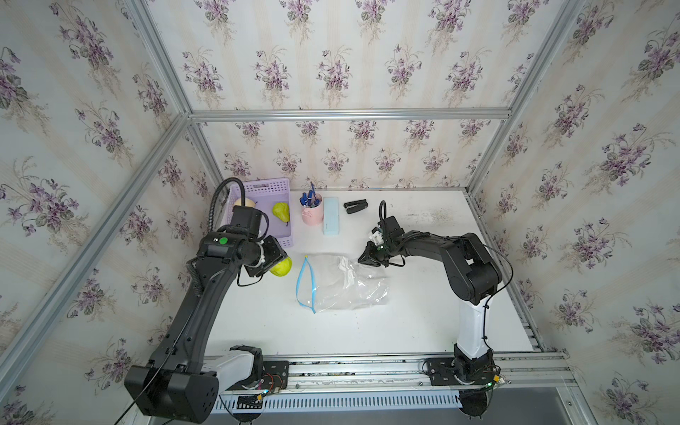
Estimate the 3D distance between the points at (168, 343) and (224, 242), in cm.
17.8
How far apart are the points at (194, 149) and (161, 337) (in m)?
0.68
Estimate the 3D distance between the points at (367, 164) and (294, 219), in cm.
41.1
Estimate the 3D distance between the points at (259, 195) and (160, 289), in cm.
53.2
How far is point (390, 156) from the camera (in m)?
1.15
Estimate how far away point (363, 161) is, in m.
1.16
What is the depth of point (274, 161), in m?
1.15
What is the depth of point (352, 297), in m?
0.85
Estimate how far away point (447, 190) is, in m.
1.26
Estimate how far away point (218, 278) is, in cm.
45.4
